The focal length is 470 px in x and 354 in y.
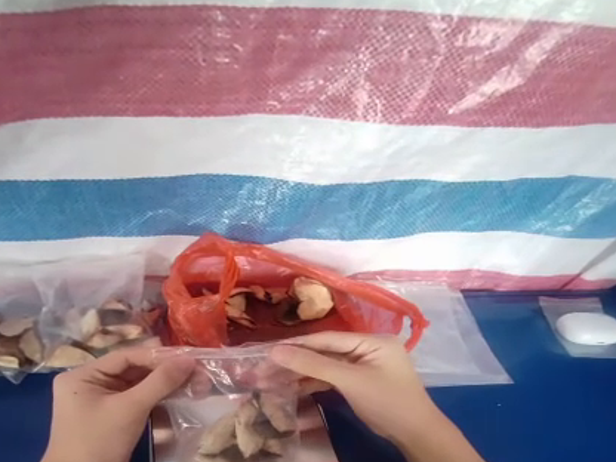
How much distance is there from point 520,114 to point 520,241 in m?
0.19

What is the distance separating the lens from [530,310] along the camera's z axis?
580 mm

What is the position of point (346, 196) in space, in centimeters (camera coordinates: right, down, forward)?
(3.0, -3.4, 42.5)

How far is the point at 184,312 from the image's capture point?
1.106 ft

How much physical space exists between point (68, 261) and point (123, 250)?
5.1 cm

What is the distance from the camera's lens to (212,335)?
33.3cm

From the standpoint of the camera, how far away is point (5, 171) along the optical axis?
348mm

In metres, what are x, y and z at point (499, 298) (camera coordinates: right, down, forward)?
(0.227, 0.107, 0.588)

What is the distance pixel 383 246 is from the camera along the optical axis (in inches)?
19.67

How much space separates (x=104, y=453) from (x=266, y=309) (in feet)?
0.85

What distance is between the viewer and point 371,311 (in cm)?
45.6

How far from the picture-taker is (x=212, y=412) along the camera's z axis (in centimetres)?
26.4

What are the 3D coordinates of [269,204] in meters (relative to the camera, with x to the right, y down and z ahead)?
(-0.032, -0.028, 0.417)

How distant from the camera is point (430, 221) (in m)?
0.48

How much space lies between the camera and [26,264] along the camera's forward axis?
40.6cm

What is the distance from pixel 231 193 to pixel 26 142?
154 millimetres
